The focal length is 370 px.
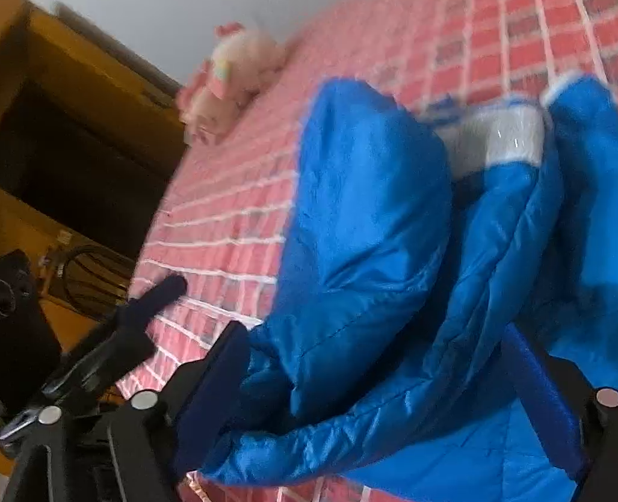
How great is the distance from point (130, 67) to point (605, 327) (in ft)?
7.462

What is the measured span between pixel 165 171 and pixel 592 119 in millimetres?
3040

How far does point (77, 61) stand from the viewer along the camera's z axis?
161.9 centimetres

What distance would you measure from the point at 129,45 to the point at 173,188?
127.6cm

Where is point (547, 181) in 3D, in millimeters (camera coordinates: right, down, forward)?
(103, -30, 135)

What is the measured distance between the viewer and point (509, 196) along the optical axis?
13.7 cm

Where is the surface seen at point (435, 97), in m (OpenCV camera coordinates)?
(0.130, -0.162, 0.349)

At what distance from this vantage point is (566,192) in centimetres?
14.9

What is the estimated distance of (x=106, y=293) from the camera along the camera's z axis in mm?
1761

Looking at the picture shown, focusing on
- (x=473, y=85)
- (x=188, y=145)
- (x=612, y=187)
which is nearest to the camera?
(x=612, y=187)

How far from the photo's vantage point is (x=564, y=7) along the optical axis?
0.823 ft

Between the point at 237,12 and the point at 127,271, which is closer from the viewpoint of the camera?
the point at 237,12

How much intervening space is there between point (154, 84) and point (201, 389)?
221.4 centimetres

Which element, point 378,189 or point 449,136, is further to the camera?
point 449,136

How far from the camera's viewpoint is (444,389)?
12.5 cm

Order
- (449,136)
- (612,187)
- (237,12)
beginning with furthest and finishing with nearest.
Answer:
1. (237,12)
2. (449,136)
3. (612,187)

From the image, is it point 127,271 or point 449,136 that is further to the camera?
point 127,271

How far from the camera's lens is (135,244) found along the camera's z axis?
9.666 feet

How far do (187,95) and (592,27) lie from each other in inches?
32.37

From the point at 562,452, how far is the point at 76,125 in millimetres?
3224

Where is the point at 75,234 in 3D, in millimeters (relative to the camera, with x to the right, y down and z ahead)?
(-1657, -82, 2223)

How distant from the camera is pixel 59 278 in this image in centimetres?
157.6

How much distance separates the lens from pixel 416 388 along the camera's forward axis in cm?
12.1
